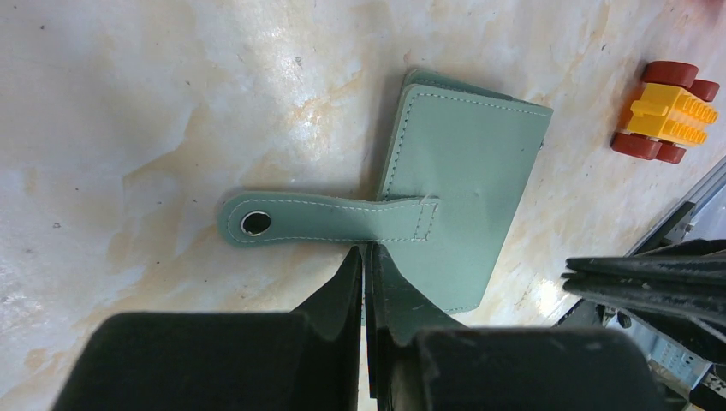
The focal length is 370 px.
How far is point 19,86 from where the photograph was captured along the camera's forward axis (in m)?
0.08

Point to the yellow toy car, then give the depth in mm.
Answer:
(664, 120), 232 mm

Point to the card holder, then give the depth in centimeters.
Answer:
(467,170), 15.4 centimeters

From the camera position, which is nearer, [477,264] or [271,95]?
[271,95]

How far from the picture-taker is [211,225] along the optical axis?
11.5 cm

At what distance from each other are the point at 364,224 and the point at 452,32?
8.0cm

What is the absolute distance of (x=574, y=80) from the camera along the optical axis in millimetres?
203

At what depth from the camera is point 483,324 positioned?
0.868 ft

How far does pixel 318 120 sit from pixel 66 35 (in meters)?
0.07

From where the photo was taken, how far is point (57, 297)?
9.8cm

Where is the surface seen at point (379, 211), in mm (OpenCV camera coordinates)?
(4, 2, 139)

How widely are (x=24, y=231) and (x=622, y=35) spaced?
283 millimetres

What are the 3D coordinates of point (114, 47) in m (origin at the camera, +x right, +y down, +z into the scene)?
(-0.059, -0.036, 0.084)

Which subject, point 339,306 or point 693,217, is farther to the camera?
point 693,217

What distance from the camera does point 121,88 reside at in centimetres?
8.8

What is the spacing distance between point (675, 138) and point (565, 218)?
0.297 feet

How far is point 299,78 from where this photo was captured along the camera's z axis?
0.369 feet

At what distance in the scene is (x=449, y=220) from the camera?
16.1 centimetres

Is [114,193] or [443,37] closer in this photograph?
[114,193]
